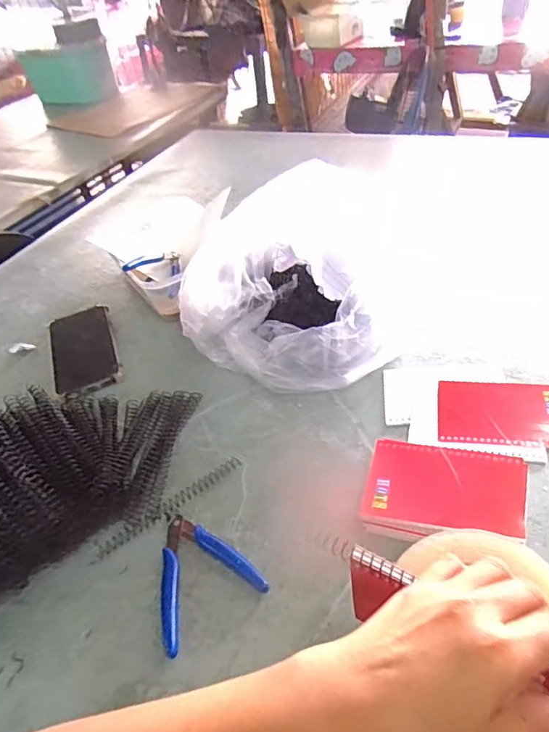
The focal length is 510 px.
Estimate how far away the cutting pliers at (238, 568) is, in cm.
43.5
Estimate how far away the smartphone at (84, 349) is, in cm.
67.3
